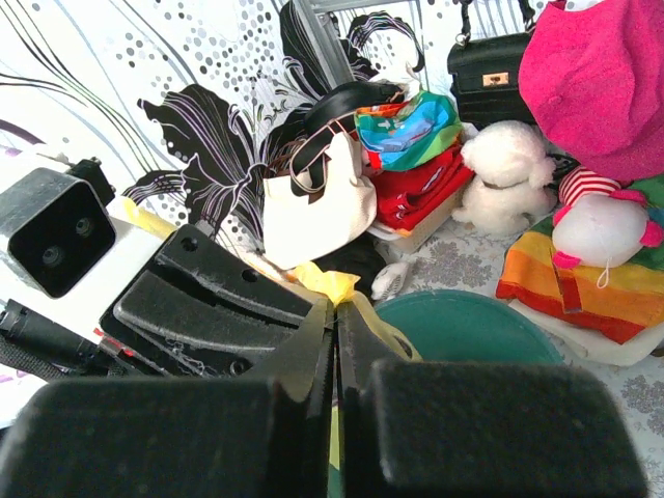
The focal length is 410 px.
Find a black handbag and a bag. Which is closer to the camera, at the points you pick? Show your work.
Black handbag: pixel (482, 66), depth ≈ 62.0 cm
Bag: pixel (330, 116), depth ≈ 81.9 cm
Depths: 62.0 < 81.9
Closer to the camera: black handbag
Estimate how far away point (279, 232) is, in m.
0.884
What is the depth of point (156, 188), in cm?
76.7
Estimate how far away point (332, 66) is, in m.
0.930
